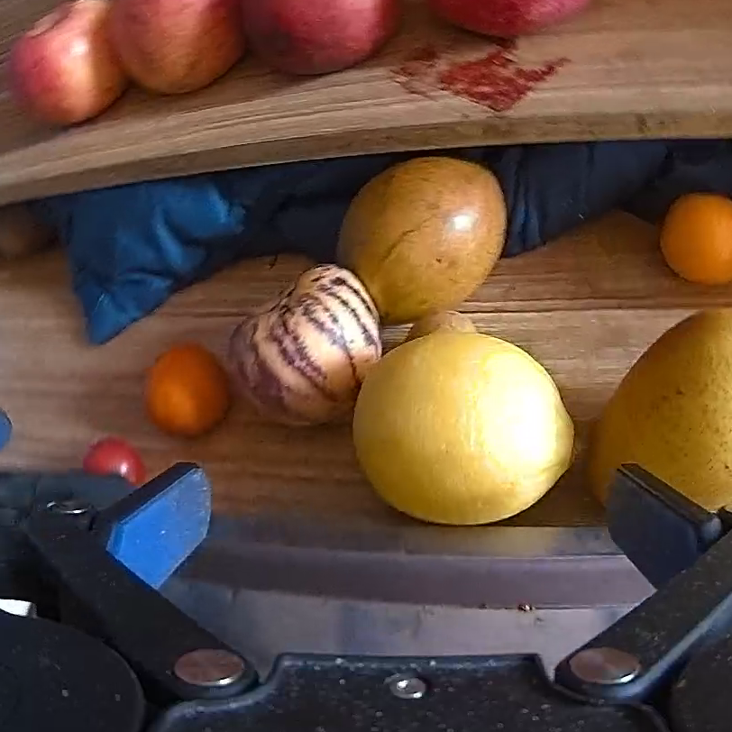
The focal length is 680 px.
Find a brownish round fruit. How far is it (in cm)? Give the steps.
Pixel: (423, 236)
Endpoints: (362, 280), (497, 182)
Size in pixels = √((497 - 362)² + (280 - 182)²) = 167 px
Real size ≈ 6.0 cm
Distance from the camera = focal length · real size / size in pixels = 680 · 6.0 / 167 = 24.4 cm
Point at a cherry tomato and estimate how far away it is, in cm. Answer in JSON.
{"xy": [112, 455], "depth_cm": 22.4}
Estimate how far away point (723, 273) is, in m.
0.221
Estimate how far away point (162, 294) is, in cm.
29.4
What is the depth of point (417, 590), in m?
0.182
